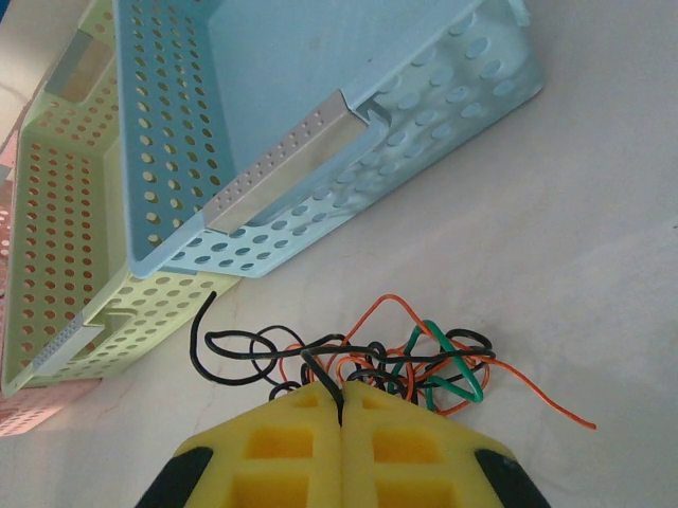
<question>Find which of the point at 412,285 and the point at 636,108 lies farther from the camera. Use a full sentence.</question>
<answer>In terms of distance to the camera, between the point at 412,285 and the point at 636,108 the larger belongs to the point at 412,285.</answer>
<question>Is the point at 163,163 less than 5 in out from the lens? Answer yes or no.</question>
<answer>No.</answer>
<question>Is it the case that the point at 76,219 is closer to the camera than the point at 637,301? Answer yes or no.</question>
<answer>No.</answer>
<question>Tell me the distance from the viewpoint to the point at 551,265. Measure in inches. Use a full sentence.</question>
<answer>In this image, the depth of the point at 551,265 is roughly 6.5 in.</answer>
